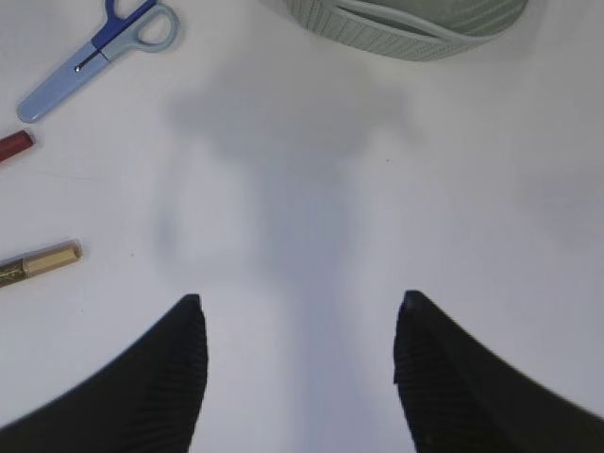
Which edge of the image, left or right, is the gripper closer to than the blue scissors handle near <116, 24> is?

right

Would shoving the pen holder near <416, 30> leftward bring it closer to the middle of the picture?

yes

